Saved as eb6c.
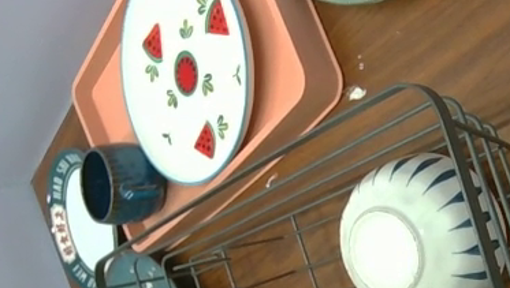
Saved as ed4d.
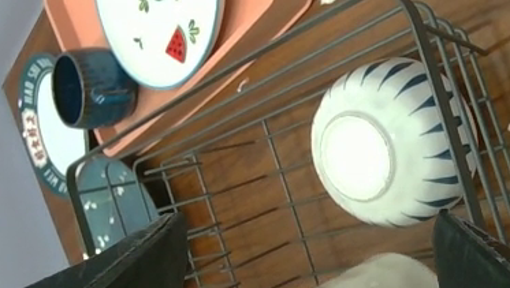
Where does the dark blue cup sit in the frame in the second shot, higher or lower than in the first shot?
higher
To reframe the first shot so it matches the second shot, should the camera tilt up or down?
down
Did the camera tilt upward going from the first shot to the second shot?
no
